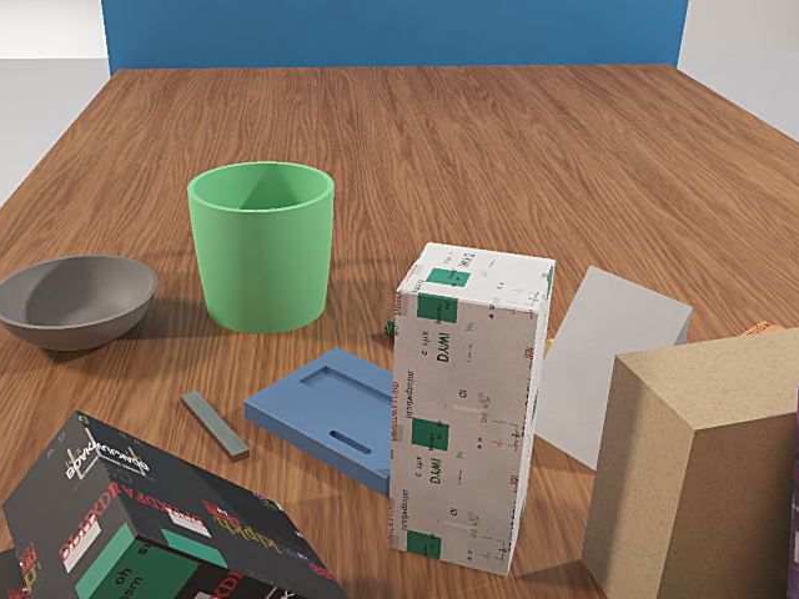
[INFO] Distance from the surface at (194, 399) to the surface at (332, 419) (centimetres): 7.9 centimeters
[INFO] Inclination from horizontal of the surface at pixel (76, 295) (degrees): 40 degrees
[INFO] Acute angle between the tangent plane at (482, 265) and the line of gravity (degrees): 90 degrees
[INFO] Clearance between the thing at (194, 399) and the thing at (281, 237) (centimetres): 7.3 centimeters
